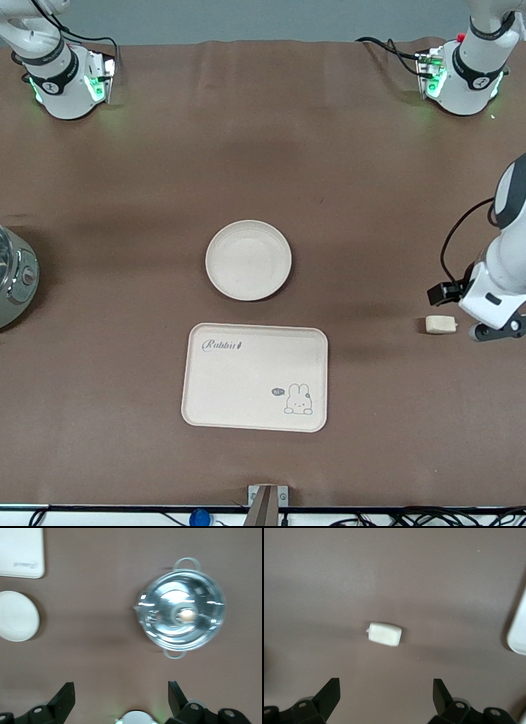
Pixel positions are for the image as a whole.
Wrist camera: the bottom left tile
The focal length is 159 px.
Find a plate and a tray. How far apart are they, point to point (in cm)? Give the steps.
Plate: at (16, 615), depth ≈ 62.7 cm
Tray: at (20, 552), depth ≈ 57.0 cm
Offset in the image plane ≈ 23.3 cm
Depth offset = 62.7 − 57.0 = 5.7 cm
Total distance = √(offset in the image plane² + depth offset²) = √(23.3² + 5.7²) = 24.0 cm
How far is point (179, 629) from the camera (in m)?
0.553
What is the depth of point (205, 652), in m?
0.618
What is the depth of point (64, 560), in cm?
57.0
